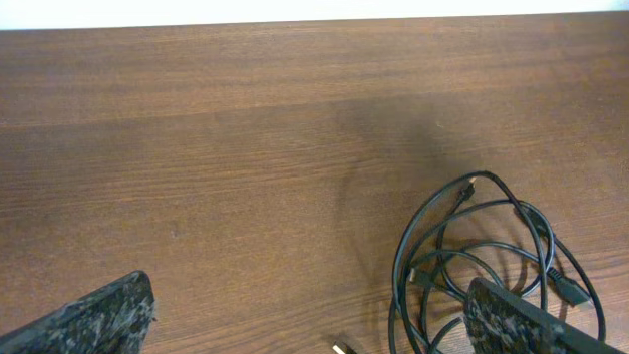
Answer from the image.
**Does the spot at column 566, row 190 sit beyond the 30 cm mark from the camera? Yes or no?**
yes

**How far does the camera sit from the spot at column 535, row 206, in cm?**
about 39.6 cm

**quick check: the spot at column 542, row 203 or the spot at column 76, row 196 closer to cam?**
the spot at column 76, row 196

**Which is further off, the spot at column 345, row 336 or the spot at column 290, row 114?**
the spot at column 290, row 114

